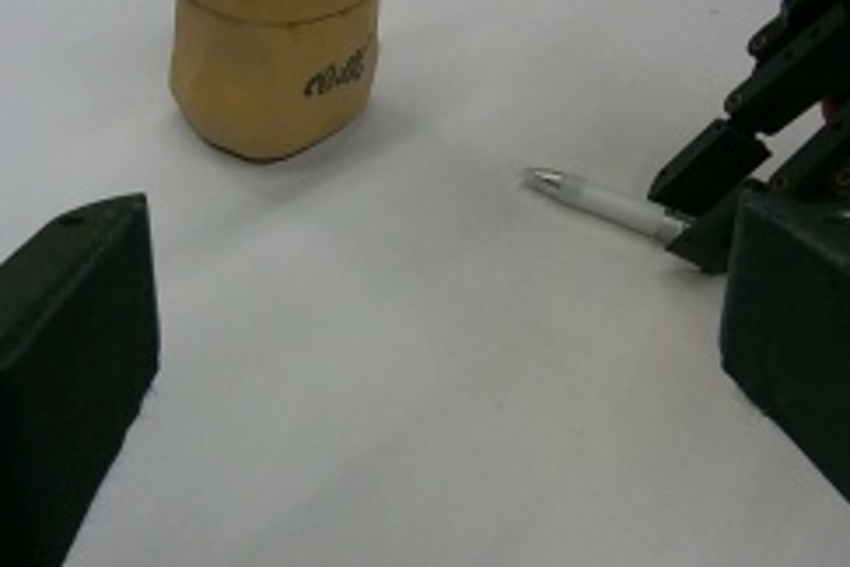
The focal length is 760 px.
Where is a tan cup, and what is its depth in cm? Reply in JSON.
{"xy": [274, 50], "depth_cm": 26.5}
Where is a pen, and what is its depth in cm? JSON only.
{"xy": [568, 190], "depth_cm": 29.0}
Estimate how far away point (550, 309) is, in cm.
25.4
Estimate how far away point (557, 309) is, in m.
0.254
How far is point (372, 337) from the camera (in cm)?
23.9
